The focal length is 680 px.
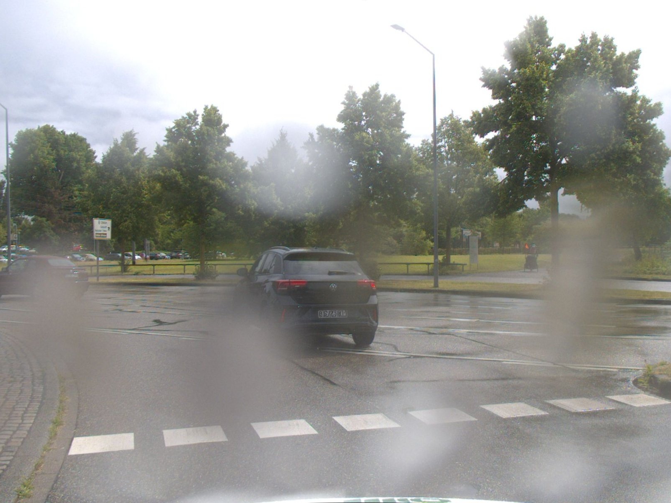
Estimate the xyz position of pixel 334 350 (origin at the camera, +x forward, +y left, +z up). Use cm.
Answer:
(1021, 1, -143)

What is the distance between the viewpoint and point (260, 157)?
1800 inches

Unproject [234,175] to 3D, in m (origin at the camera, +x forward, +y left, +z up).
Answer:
(38.33, 5.66, 4.12)

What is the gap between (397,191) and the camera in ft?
105

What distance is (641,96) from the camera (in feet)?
78.2

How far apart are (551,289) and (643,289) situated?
361cm

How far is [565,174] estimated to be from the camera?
25548 millimetres

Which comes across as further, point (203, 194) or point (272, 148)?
point (272, 148)

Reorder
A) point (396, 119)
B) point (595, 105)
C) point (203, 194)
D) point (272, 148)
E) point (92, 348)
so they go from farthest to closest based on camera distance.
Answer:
point (272, 148)
point (203, 194)
point (396, 119)
point (595, 105)
point (92, 348)

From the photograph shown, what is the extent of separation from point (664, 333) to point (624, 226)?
42.2 meters

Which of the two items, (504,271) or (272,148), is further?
(272,148)

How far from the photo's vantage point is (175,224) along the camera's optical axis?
39914 mm

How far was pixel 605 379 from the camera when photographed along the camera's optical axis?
787cm

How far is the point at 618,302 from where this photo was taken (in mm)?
22178

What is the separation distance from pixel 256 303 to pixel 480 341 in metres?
4.01

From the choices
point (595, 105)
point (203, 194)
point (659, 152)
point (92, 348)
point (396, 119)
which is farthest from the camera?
point (203, 194)

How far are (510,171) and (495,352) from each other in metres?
19.0

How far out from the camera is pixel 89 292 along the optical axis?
23023 millimetres

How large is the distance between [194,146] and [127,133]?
13.7 m

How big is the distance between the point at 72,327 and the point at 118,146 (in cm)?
3769

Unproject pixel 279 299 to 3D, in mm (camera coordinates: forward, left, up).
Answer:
(9700, 805, -648)

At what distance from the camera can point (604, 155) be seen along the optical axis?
75.0 feet

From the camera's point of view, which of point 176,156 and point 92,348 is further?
point 176,156
